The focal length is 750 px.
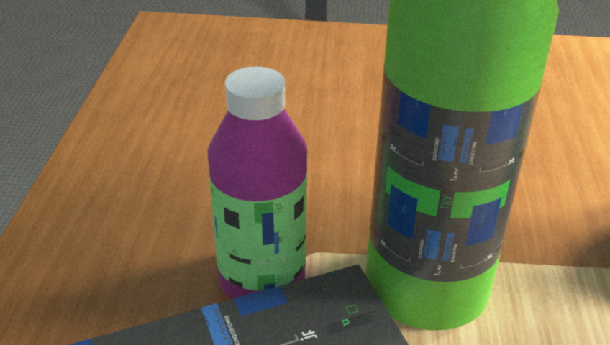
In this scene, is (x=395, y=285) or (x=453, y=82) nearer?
(x=453, y=82)

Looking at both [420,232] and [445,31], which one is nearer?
[445,31]

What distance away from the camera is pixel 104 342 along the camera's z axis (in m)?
0.389

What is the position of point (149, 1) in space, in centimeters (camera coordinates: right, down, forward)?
(-50.0, -55.3, 240.6)

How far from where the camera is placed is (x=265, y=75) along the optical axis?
0.379 m

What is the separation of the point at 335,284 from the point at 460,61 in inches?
6.28

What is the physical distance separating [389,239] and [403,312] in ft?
0.164

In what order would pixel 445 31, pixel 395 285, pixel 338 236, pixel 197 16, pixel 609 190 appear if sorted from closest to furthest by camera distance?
pixel 445 31, pixel 395 285, pixel 338 236, pixel 609 190, pixel 197 16

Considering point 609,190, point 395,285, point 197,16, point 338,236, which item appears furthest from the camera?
point 197,16

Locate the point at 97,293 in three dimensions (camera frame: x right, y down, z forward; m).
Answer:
(-0.124, 0.073, 0.448)

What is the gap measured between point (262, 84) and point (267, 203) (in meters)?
0.063

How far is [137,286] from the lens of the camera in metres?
0.453

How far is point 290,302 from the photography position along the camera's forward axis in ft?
1.352

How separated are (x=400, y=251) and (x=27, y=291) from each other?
22.5 centimetres

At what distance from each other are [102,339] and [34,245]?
119 millimetres

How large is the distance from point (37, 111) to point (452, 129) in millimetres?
1737

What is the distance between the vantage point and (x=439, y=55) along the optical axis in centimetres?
32.2

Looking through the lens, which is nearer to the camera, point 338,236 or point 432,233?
point 432,233

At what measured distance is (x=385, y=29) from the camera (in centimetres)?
71.6

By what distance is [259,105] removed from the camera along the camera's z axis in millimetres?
365

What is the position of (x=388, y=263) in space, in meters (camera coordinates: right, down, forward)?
(0.046, 0.050, 0.413)

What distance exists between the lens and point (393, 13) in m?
0.337

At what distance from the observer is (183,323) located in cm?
40.0
